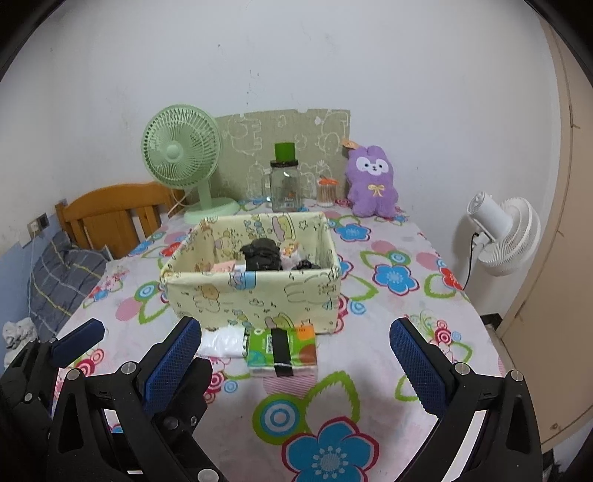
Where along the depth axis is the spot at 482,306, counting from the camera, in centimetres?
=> 90.5 cm
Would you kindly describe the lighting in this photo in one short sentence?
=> The room is lit fairly evenly, with soft and slightly muted indoor light.
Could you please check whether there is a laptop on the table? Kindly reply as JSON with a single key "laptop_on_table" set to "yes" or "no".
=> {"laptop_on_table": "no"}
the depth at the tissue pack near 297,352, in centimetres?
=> 21.9 cm
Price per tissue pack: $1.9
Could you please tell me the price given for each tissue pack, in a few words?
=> $1.9 per pack
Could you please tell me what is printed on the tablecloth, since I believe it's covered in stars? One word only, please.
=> Flowers
